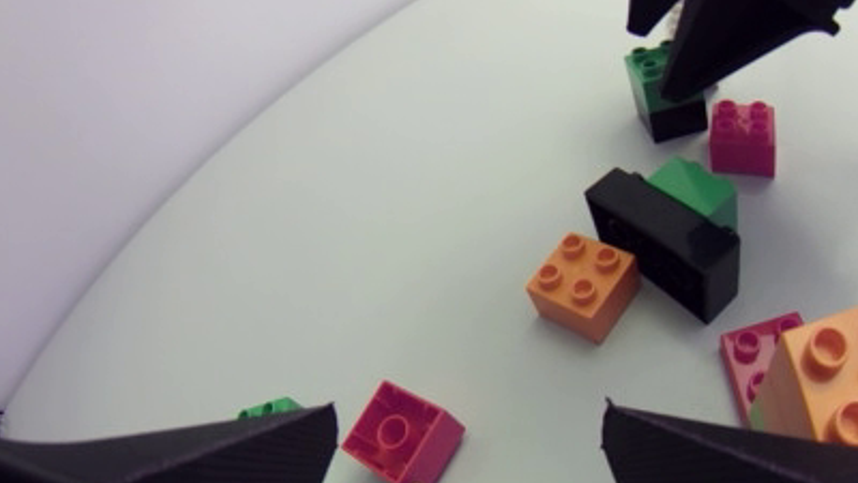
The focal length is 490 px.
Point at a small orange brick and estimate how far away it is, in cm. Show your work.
Pixel: (586, 282)
Edge pixels: (545, 264), (627, 305)
Apparent size = √((627 − 545)² + (305 − 264)²) = 92 px
Physical size ≈ 3.5 cm
Distance from the camera = focal length × physical size / apparent size = 490 × 3.5 / 92 = 18.6 cm
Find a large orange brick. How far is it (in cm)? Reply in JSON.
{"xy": [848, 391], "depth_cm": 7.1}
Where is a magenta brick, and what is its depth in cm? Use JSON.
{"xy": [406, 434], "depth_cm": 16.6}
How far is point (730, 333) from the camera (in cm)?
14.9
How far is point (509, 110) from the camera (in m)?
0.302
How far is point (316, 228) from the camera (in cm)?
31.1
